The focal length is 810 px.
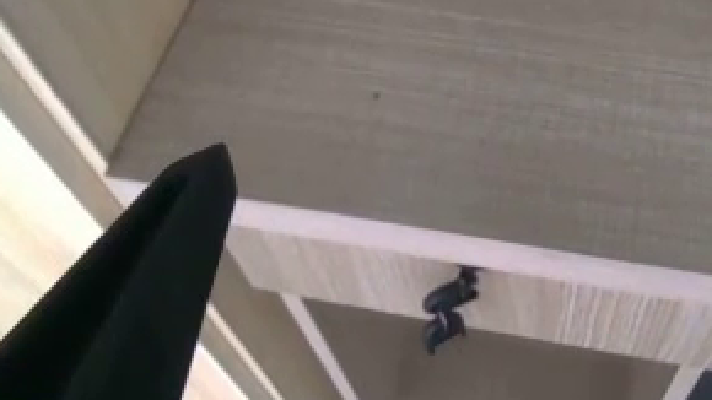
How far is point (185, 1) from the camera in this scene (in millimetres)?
449

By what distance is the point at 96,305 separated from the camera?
0.098m

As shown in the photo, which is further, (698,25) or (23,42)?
(698,25)

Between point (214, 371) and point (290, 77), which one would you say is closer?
point (290, 77)

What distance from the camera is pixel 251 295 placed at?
59.0 centimetres

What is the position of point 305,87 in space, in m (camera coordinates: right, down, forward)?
(-0.024, -0.057, 0.413)

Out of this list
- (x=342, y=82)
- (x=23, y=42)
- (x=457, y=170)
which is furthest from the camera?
(x=342, y=82)

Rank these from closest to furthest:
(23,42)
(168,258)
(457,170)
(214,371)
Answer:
(168,258) → (23,42) → (457,170) → (214,371)

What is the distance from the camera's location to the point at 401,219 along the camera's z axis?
0.364m

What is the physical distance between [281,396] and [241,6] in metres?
0.371

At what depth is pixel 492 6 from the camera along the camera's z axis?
0.425 m

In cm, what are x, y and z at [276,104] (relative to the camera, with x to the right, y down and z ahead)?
(-3.8, -4.8, 41.0)

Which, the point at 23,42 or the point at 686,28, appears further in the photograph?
the point at 686,28

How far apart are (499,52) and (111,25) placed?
18.9cm

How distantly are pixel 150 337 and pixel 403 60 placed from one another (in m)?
0.327

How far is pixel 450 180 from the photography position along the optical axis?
1.219 ft

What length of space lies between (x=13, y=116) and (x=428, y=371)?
2.158 ft

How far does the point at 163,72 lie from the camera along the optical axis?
1.414ft

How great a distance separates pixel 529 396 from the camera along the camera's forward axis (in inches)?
34.99

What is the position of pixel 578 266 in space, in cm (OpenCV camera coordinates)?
(10.1, 3.0, 35.0)

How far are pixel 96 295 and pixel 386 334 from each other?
0.752 metres

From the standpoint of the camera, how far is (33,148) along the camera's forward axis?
36.6 centimetres

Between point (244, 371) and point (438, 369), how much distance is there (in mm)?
351
